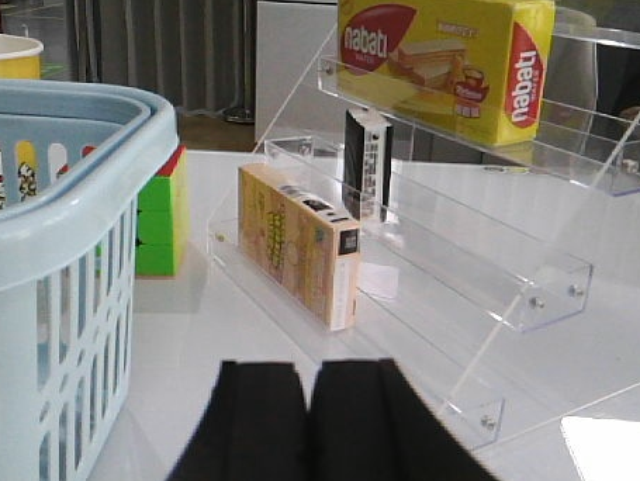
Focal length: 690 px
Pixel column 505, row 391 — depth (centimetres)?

~45.9 centimetres

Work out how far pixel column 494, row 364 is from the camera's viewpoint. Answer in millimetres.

~487 millimetres

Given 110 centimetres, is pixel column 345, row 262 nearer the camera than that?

Yes

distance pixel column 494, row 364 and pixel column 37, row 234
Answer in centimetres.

~35.7 centimetres

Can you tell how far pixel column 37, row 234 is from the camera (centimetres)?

~20.9 centimetres

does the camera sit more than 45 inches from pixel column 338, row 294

No

